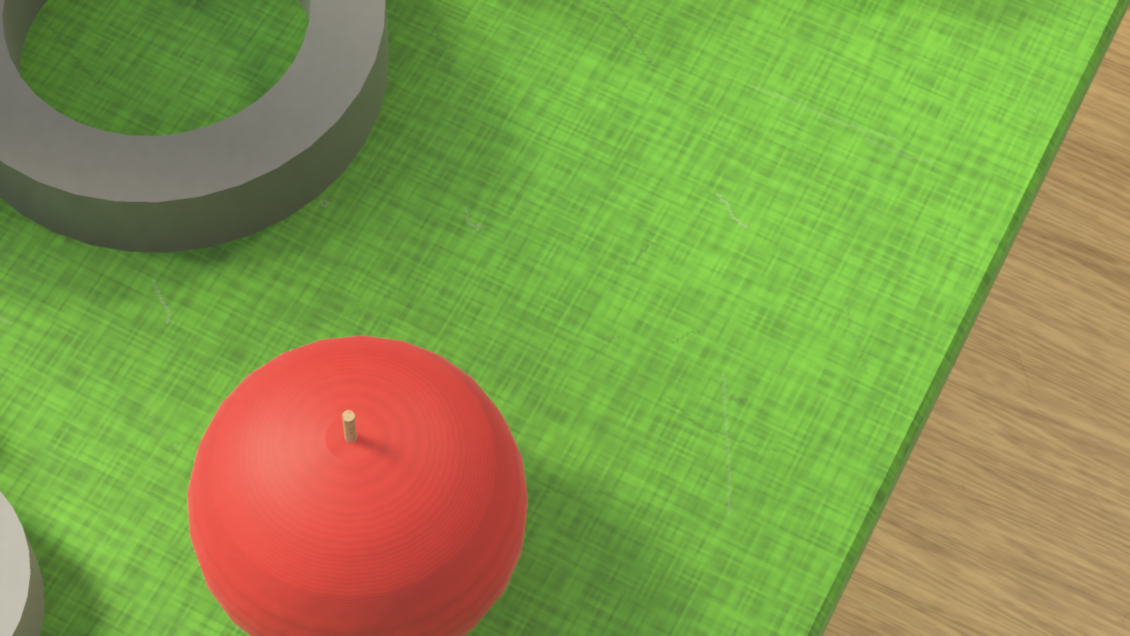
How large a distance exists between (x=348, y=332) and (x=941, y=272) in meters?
0.147

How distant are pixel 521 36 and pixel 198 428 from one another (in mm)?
137

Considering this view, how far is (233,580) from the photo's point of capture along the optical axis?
1.590 ft

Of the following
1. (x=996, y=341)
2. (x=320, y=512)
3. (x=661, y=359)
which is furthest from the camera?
(x=996, y=341)

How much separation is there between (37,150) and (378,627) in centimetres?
15.7

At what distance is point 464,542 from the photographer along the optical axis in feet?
1.582

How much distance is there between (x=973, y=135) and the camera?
59.9 cm

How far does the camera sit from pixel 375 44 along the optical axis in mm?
578

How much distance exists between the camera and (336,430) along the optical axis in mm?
480

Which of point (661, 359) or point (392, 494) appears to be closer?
point (392, 494)

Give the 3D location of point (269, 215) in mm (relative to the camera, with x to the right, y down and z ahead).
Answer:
(-73, -25, 576)

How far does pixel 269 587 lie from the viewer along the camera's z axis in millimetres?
480

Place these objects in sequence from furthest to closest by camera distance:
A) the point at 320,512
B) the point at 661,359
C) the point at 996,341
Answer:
1. the point at 996,341
2. the point at 661,359
3. the point at 320,512

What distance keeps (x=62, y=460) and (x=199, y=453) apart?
0.212 ft

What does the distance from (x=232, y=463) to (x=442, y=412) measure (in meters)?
0.045

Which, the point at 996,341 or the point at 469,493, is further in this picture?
the point at 996,341

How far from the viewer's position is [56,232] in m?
0.577

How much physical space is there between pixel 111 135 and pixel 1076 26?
0.252m

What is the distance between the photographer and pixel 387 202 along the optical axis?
1.918 feet

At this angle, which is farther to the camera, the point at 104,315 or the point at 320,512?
the point at 104,315

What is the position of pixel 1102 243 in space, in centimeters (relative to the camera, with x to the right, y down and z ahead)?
(32.5, -4.5, 141.4)

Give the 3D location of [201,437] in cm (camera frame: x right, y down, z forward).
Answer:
(-8.6, 2.8, 55.3)

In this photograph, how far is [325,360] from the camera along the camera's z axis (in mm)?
493
